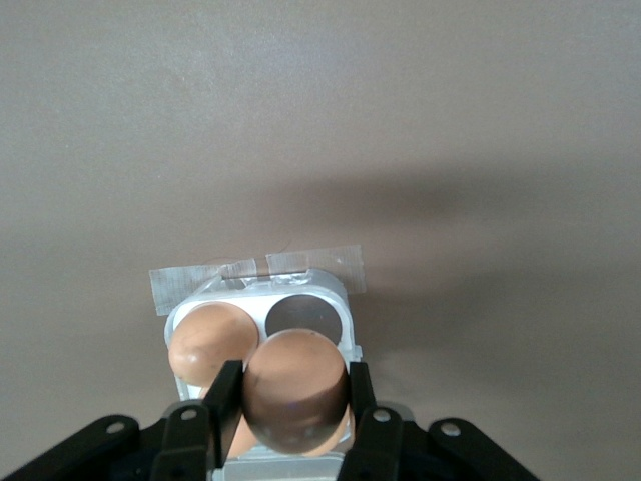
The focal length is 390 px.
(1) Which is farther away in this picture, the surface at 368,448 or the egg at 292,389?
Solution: egg at 292,389
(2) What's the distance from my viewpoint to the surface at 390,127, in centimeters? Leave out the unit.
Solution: 21.3
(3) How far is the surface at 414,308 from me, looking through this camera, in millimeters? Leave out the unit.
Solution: 240
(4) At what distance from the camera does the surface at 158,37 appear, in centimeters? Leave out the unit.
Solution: 20.5
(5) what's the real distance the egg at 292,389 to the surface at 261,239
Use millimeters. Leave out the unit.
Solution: 111
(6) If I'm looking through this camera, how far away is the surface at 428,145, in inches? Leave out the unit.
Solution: 8.5
